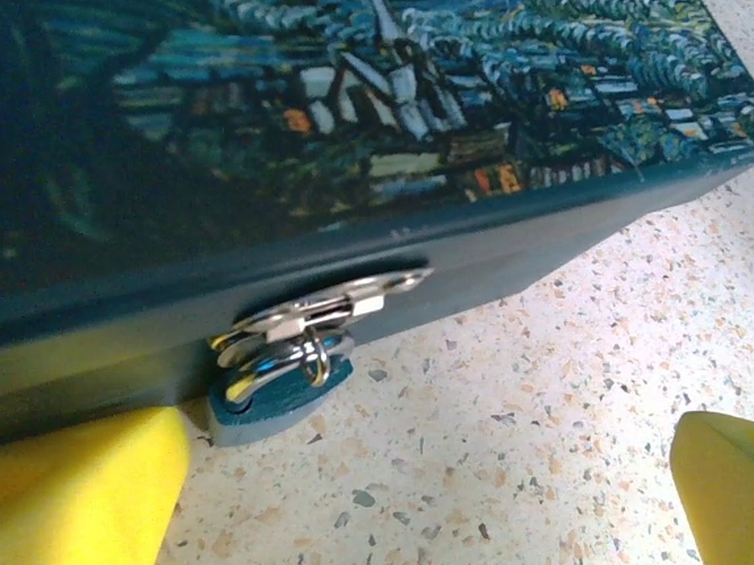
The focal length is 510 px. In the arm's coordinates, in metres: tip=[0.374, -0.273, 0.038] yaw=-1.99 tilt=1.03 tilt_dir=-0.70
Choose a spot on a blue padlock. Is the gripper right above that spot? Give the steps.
Blue padlock: pixel (270, 401)
Spot straight below the gripper: (381, 451)
Offset right in the image ≈ -0.029 m
Offset up in the image ≈ 0.004 m
Image right, in the arm's axes = (cos(yaw), sin(yaw)) = (cos(-1.99), sin(-1.99)) = (-0.407, -0.913)
Image up, in the arm's axes = (-sin(yaw), cos(yaw)) = (0.913, -0.407)
Move = offset right × image right + offset up × image up = -0.029 × (-0.407, -0.913) + 0.004 × (0.913, -0.407) = (0.015, 0.025) m
Goal = tip + move = (0.374, -0.273) + (0.015, 0.025) = (0.389, -0.248) m
Length of the move = √(0.015² + 0.025²) = 0.029 m
Lined up (within 0.02 m)? 0.029 ≥ 0.02, so no
